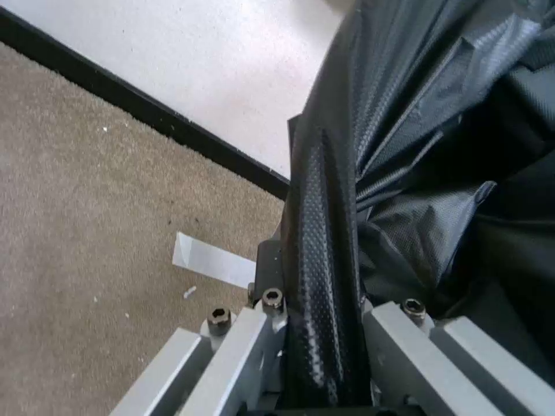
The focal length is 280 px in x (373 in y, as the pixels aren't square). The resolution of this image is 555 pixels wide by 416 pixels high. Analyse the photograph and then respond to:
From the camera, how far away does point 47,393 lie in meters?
0.36

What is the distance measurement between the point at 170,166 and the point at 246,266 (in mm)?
220

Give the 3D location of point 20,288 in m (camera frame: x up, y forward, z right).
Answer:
(-0.079, 0.380, -0.348)

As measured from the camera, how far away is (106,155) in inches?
19.95

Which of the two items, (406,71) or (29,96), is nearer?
(406,71)

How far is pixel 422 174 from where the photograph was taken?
15.7 cm

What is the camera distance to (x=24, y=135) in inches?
17.44

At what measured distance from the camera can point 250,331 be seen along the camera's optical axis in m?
0.09

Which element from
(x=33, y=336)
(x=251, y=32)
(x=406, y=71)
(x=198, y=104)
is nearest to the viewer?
(x=406, y=71)

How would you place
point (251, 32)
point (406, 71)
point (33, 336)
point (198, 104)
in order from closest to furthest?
point (406, 71) < point (33, 336) < point (251, 32) < point (198, 104)

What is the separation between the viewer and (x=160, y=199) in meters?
0.54

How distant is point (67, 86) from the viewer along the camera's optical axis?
1.659 ft

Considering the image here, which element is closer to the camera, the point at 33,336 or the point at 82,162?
the point at 33,336

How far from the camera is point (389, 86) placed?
0.12 m

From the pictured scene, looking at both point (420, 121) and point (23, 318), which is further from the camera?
point (23, 318)

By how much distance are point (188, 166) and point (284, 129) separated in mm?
211

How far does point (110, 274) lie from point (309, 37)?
1.407 feet

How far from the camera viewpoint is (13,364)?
354 millimetres

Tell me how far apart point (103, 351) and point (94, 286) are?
75mm

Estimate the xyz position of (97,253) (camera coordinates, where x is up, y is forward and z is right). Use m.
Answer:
(-0.051, 0.447, -0.285)

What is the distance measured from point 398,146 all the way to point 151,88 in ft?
1.69

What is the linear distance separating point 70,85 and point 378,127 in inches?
23.12

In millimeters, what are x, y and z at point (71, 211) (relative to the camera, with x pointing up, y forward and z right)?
(0, 446, -326)
